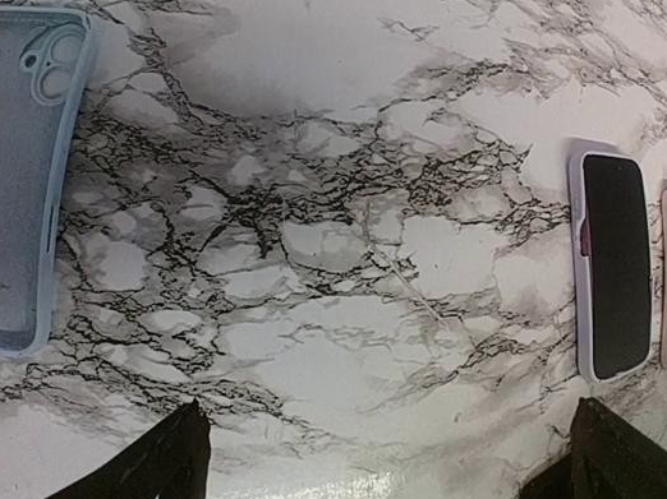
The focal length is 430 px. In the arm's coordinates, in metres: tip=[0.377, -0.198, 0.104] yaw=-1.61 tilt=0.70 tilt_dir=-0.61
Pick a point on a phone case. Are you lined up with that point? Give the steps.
Phone case: at (13, 175)
Going straight down, the gripper lands at: (299, 359)
Gap right in the image ≈ -0.131 m
Gap up in the image ≈ 0.076 m
Image right, in the arm's axes = (cos(yaw), sin(yaw)) = (cos(-1.61), sin(-1.61)) = (-0.039, -0.999)
Image up, in the arm's axes = (-sin(yaw), cos(yaw)) = (0.999, -0.039)
Move = gap right × image right + gap up × image up = -0.131 × (-0.039, -0.999) + 0.076 × (0.999, -0.039) = (0.081, 0.128) m
New position = tip + move = (0.377, -0.198) + (0.081, 0.128) = (0.458, -0.070) m
Distance to move = √(0.081² + 0.128²) = 0.151 m
Lined up (within 0.02 m)? 0.151 ≥ 0.02, so no
